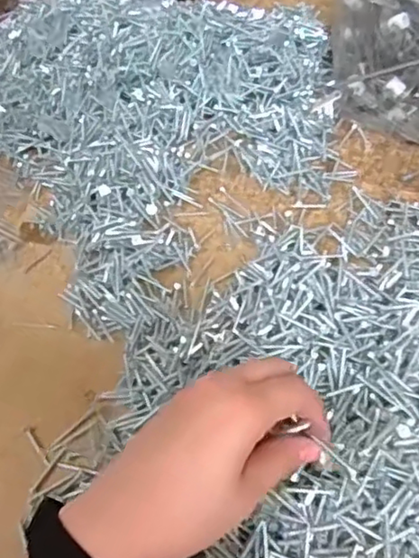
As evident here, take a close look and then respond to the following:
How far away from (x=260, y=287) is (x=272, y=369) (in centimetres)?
13.7

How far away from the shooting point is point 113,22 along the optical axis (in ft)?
2.145

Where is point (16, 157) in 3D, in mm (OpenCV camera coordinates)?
(-197, -123, 617)

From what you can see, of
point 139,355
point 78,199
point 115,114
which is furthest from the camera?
point 115,114

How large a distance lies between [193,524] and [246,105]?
0.451 meters

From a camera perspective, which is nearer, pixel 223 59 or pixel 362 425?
pixel 362 425

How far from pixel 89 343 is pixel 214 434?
20.3 cm

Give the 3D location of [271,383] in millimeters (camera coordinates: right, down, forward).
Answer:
(31, 52, 317)

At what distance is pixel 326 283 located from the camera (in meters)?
0.467

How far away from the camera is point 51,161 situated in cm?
59.2

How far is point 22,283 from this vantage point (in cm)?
52.0

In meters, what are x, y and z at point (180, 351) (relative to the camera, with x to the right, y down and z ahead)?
(-0.020, 0.050, 0.433)

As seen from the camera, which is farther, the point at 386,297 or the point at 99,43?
the point at 99,43

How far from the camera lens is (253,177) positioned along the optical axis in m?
0.565

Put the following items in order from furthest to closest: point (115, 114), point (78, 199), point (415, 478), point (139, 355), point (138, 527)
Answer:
point (115, 114) → point (78, 199) → point (139, 355) → point (415, 478) → point (138, 527)

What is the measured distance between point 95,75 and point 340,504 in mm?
463

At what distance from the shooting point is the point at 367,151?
1.917ft

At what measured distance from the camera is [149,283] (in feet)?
1.627

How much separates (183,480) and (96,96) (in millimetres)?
438

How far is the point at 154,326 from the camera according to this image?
0.467 m

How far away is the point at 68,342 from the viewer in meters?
0.474

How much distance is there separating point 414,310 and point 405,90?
9.39 inches

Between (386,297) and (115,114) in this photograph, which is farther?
(115,114)
